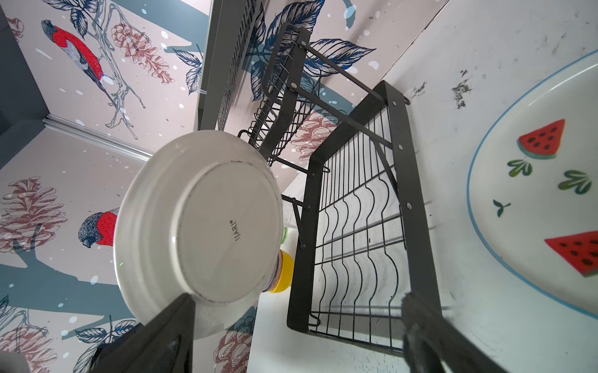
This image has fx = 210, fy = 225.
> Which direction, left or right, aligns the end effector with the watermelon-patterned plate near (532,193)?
Looks like right.
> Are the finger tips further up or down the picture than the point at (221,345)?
The finger tips are further up in the picture.
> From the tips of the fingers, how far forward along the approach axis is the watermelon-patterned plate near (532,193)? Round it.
Close to 11 cm.
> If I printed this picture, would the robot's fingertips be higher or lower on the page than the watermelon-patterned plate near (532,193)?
The robot's fingertips are lower in the picture.
